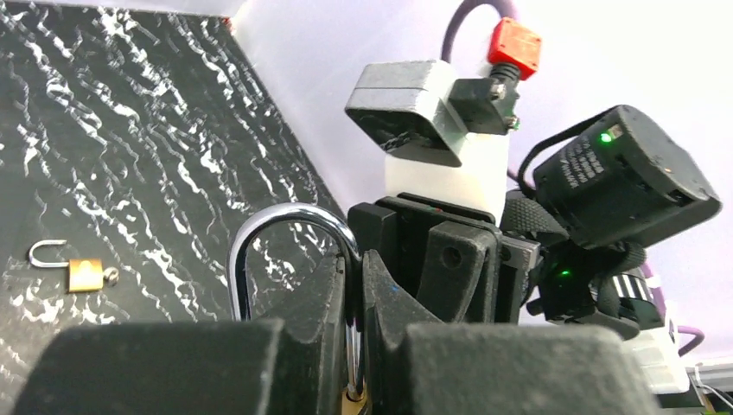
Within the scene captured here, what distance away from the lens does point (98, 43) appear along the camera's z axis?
0.52 m

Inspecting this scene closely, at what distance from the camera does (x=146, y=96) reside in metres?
0.55

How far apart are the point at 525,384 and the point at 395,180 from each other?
0.491ft

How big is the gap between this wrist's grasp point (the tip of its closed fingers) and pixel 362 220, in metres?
0.03

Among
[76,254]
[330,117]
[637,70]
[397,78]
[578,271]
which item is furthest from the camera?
[330,117]

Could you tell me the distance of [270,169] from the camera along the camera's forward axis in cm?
67.5

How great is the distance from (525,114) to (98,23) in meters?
0.67

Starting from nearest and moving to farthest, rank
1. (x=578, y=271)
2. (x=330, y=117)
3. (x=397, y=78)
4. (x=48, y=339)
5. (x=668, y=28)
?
(x=397, y=78) < (x=578, y=271) < (x=48, y=339) < (x=668, y=28) < (x=330, y=117)

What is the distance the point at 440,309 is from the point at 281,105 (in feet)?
2.28

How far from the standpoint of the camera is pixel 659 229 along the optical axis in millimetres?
170

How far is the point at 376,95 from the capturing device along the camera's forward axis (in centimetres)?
14.7

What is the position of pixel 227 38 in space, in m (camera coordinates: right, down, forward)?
(-0.254, -0.332, 0.714)

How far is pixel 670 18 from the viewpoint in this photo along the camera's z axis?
0.48 meters

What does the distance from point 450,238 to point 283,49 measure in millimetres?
795

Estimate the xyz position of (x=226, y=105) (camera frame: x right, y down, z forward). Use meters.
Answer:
(-0.234, -0.185, 0.651)

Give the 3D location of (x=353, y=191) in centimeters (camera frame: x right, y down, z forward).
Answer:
(-1.5, -4.3, 83.3)

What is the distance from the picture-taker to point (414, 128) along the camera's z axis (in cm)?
14.3

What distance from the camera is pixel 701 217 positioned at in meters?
0.16

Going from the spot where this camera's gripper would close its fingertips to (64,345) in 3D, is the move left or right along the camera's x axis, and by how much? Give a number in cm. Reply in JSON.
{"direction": "left", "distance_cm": 2.3}

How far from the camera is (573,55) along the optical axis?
1.829ft

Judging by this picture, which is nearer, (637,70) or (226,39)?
(637,70)

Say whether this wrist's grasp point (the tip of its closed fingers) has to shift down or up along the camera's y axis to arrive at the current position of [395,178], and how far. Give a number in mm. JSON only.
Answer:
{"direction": "up", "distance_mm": 33}

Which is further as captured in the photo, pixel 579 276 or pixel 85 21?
pixel 85 21

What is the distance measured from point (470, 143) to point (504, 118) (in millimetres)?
16

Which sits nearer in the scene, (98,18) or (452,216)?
(452,216)

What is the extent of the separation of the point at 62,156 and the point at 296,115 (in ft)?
1.41

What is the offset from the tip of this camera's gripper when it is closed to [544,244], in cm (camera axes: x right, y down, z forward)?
(9.9, 0.0, 4.4)
